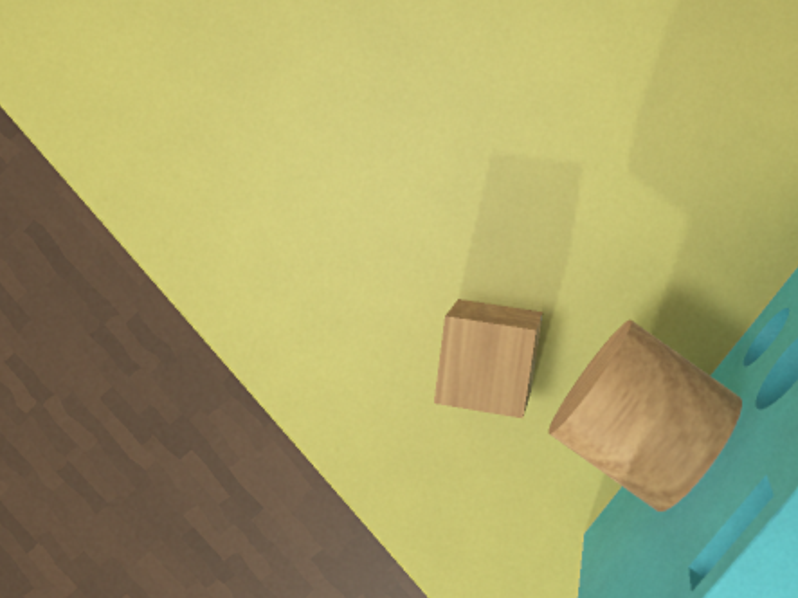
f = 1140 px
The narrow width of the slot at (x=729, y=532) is 1.6 cm.
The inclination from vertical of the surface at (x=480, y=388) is 90 degrees.
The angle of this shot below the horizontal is 74 degrees.
